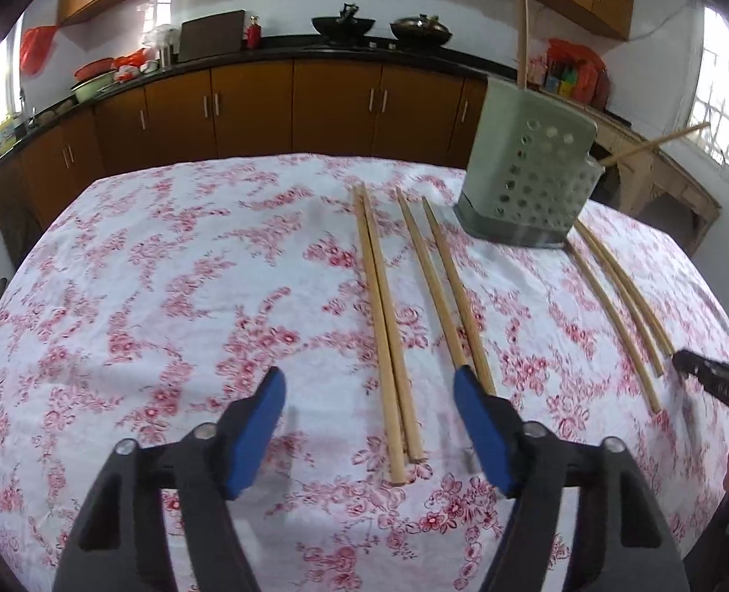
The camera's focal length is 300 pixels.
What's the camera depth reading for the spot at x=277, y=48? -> About 1102 mm
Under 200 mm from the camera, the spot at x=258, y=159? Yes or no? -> No
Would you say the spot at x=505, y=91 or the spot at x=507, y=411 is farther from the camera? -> The spot at x=505, y=91
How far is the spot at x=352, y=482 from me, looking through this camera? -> About 119 mm
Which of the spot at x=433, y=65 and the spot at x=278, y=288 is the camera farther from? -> The spot at x=433, y=65
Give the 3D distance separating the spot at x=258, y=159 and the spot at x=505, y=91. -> About 295 mm
